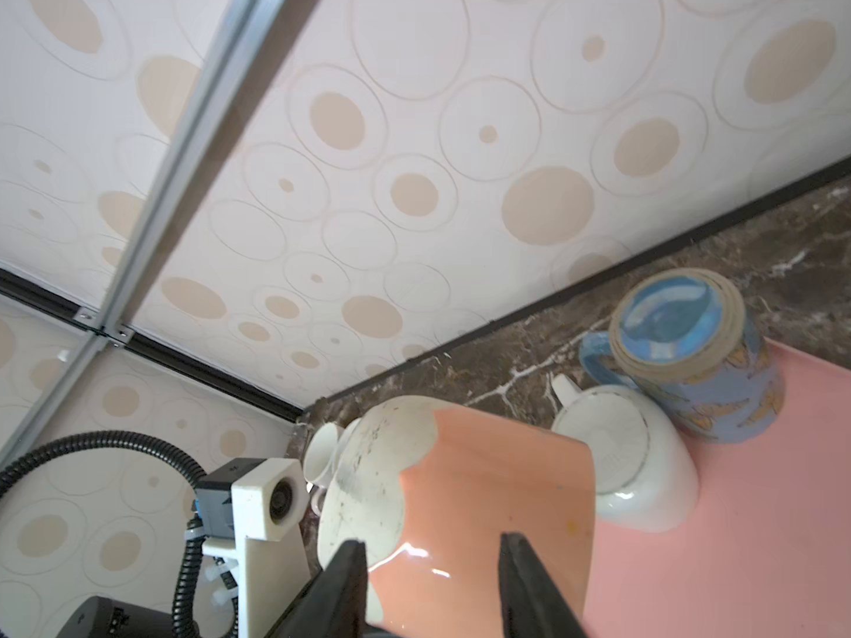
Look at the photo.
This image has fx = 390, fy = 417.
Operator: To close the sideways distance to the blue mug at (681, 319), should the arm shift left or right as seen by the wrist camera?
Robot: Right.
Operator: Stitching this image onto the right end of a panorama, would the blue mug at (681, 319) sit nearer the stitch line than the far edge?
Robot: No.
